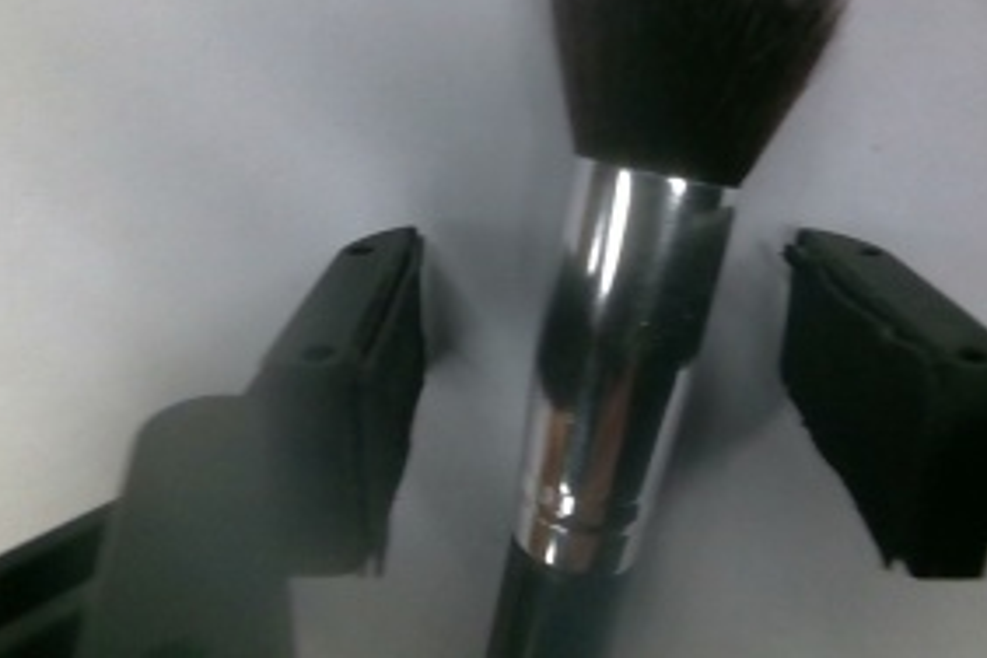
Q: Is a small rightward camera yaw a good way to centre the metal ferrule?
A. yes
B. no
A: A
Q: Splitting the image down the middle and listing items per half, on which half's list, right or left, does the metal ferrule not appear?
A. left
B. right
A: A
